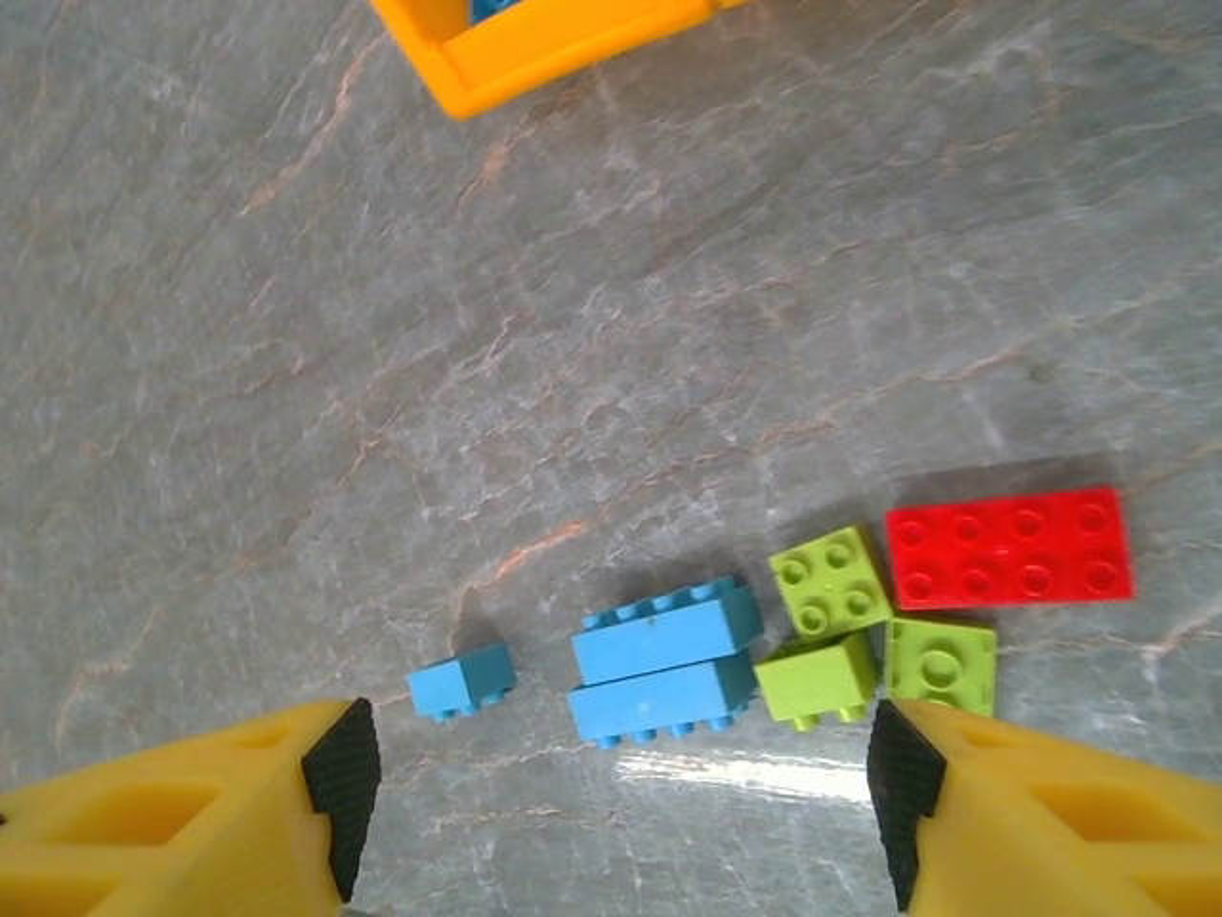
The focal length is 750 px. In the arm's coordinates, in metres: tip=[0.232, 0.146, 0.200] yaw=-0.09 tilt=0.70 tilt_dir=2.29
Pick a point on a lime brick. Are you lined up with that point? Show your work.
Lime brick: at (833, 593)
Spot straight below the gripper: (894, 564)
Offset right in the image ≈ -0.019 m
Offset up in the image ≈ -0.010 m
Image right, in the arm's axes = (cos(yaw), sin(yaw)) = (cos(-0.09), sin(-0.09)) = (0.996, -0.090)
Image up, in the arm's axes = (-sin(yaw), cos(yaw)) = (0.090, 0.996)
Move = offset right · image right + offset up · image up = -0.019 · (0.996, -0.090) + (-0.010) · (0.090, 0.996) = (-0.020, -0.008) m
Target = tip + move = (0.232, 0.146) + (-0.020, -0.008) = (0.212, 0.138) m
Length of the move = √((-0.020)² + (-0.008)²) = 0.022 m
Lined up (within 0.02 m)? 0.022 ≥ 0.02, so no
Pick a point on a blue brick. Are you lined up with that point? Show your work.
Blue brick: at (701, 692)
Spot straight below the gripper: (894, 564)
Offset right in the image ≈ -0.061 m
Offset up in the image ≈ -0.047 m
Image right, in the arm's axes = (cos(yaw), sin(yaw)) = (cos(-0.09), sin(-0.09)) = (0.996, -0.090)
Image up, in the arm's axes = (-sin(yaw), cos(yaw)) = (0.090, 0.996)
Move = offset right · image right + offset up · image up = -0.061 · (0.996, -0.090) + (-0.047) · (0.090, 0.996) = (-0.065, -0.041) m
Target = tip + move = (0.232, 0.146) + (-0.065, -0.041) = (0.167, 0.105) m
Length of the move = √((-0.065)² + (-0.041)²) = 0.077 m
Lined up (within 0.02 m)? 0.077 ≥ 0.02, so no
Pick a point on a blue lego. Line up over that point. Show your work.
Blue lego: at (464, 682)
Spot straight below the gripper: (894, 564)
Offset right in the image ≈ -0.167 m
Offset up in the image ≈ -0.058 m
Image right, in the arm's axes = (cos(yaw), sin(yaw)) = (cos(-0.09), sin(-0.09)) = (0.996, -0.090)
Image up, in the arm's axes = (-sin(yaw), cos(yaw)) = (0.090, 0.996)
Move = offset right · image right + offset up · image up = -0.167 · (0.996, -0.090) + (-0.058) · (0.090, 0.996) = (-0.172, -0.043) m
Target = tip + move = (0.232, 0.146) + (-0.172, -0.043) = (0.060, 0.103) m
Length of the move = √((-0.172)² + (-0.043)²) = 0.177 m
Already lined up (within 0.02 m)? 0.177 ≥ 0.02, so no
